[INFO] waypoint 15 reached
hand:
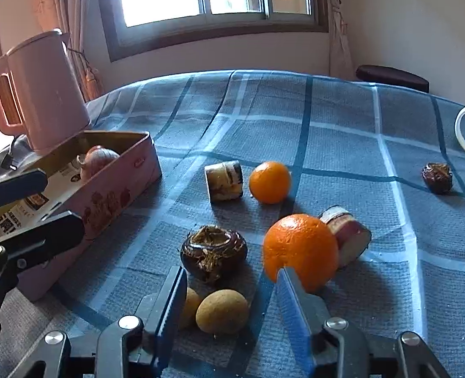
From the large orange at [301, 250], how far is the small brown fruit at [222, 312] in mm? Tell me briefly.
roughly 52 mm
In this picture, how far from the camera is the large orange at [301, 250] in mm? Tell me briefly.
Depth: 130 mm.
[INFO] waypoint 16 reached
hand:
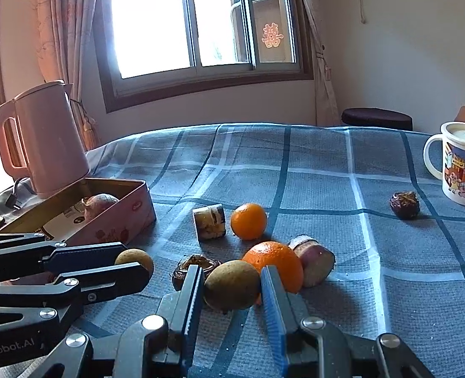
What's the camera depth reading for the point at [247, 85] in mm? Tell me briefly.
Its depth is about 1714 mm.
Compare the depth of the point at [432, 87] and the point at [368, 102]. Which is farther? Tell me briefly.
That's the point at [368, 102].
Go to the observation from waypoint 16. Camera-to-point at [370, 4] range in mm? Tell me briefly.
Close to 1683 mm.
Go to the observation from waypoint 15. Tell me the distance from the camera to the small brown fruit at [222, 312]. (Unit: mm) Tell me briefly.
Close to 124 mm.
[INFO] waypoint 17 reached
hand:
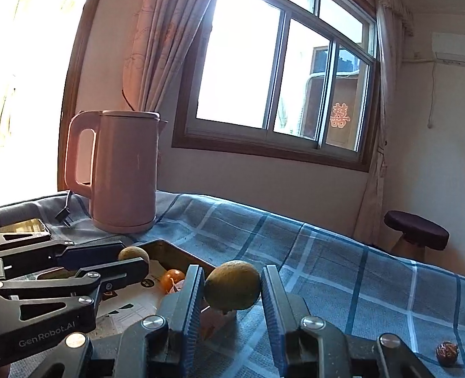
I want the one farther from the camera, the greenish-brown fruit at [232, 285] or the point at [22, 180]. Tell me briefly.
Probably the point at [22, 180].
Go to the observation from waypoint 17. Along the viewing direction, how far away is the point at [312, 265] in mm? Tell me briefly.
407 mm from the camera.
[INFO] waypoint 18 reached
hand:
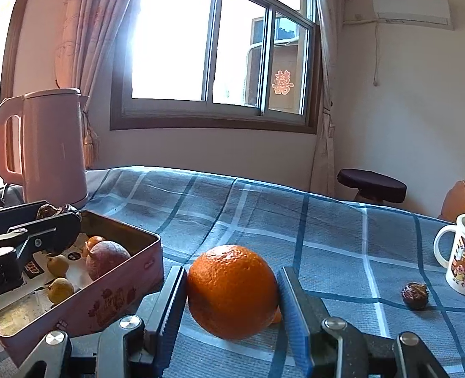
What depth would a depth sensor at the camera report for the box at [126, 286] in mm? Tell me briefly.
215 mm.
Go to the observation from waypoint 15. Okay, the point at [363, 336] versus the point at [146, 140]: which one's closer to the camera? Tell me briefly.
Closer: the point at [363, 336]
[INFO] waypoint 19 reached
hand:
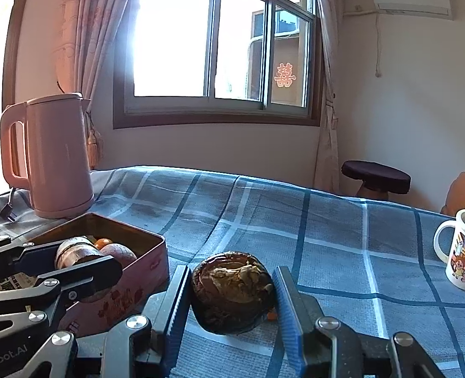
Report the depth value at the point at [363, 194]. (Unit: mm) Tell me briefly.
Maybe 1932 mm.
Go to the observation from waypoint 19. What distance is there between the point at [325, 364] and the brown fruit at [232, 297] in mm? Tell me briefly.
Somewhere around 48 mm.
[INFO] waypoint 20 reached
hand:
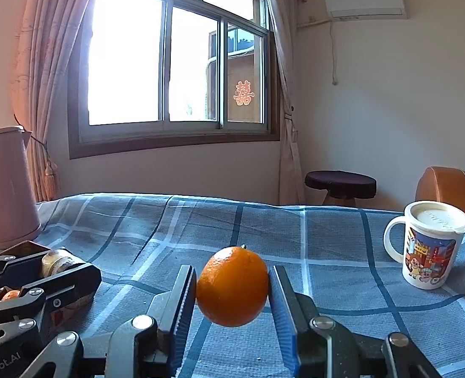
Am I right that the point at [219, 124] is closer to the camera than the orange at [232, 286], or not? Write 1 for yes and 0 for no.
0
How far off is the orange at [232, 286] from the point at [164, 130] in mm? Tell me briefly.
It comes to 1552 mm.
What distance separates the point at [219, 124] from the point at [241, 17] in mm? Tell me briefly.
About 993 mm, straight-line.
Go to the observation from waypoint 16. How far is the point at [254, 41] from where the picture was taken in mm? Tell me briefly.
1712 mm or so.
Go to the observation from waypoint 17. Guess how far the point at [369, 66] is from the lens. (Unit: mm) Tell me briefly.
Depth: 1962 mm.
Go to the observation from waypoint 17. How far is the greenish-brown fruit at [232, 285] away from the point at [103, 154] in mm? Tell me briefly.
Straight line: 416 mm.
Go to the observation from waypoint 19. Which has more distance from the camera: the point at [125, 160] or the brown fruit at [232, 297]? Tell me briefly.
It would be the point at [125, 160].
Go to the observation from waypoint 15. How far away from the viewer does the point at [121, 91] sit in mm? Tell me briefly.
Approximately 478 mm.
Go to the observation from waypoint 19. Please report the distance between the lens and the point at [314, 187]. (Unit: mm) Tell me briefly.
The camera is 2468 mm from the point at [314, 187].
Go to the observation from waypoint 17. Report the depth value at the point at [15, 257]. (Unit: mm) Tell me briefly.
Around 125 mm.
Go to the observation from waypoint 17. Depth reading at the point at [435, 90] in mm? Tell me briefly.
Close to 1785 mm.
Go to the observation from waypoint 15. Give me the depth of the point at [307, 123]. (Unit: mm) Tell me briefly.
Maybe 331 mm.
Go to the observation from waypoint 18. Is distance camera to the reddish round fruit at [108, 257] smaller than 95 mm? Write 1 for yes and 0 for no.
0
